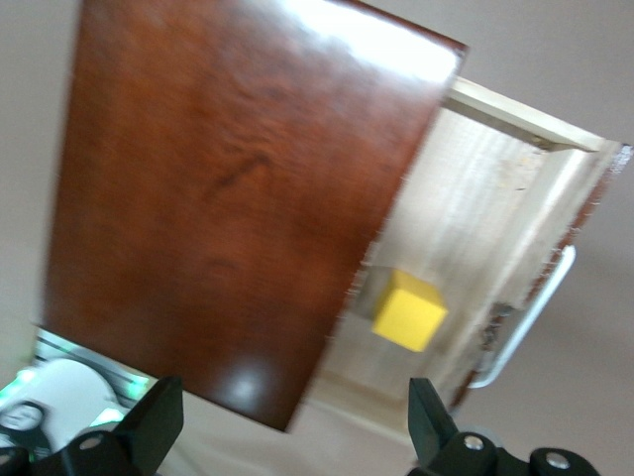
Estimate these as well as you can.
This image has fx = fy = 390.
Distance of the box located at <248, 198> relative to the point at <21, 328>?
0.597 m
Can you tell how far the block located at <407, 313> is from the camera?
0.342 m
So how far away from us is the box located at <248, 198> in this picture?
0.288 m
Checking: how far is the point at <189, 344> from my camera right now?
0.337 m
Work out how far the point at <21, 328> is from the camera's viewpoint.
0.639 m
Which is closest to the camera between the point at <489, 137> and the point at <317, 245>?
the point at <317, 245>
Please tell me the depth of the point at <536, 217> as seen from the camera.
0.313 m
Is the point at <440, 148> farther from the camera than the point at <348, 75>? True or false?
true
